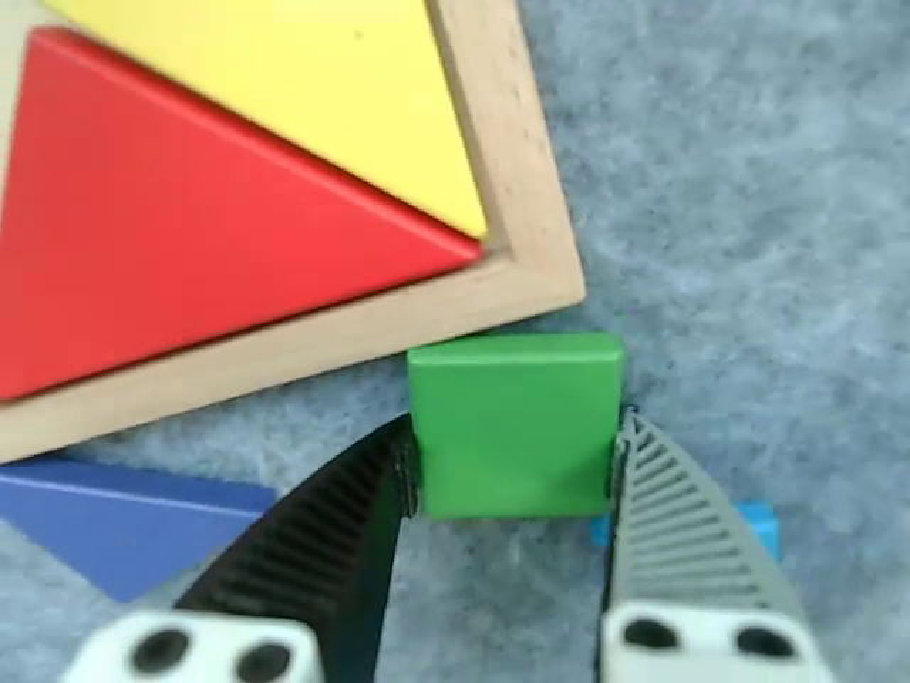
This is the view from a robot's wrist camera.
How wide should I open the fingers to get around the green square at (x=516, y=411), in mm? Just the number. 38
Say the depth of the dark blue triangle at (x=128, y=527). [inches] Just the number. 5.4
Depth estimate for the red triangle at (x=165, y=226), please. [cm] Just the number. 10.9
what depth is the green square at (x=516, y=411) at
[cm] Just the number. 11.9
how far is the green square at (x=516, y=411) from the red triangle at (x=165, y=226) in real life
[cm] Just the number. 6.9
